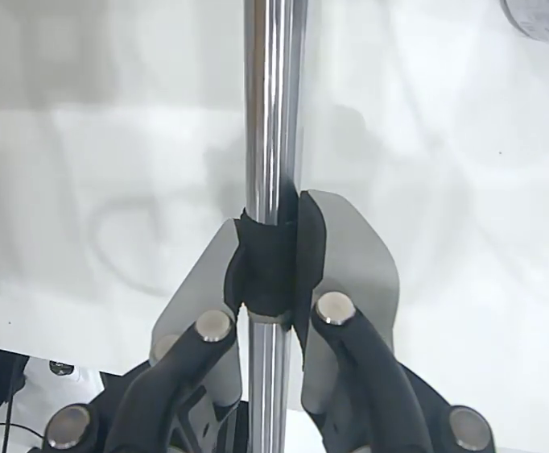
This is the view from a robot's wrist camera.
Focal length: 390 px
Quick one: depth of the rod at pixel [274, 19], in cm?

It's 8.5 cm away.

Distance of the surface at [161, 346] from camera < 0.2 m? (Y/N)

Y

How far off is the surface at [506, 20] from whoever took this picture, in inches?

Approximately 4.9 in.

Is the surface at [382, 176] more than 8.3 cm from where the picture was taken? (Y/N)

Y

